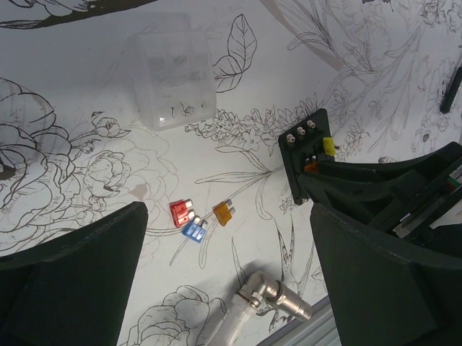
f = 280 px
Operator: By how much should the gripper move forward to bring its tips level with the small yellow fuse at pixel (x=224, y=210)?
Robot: about 5.4 cm
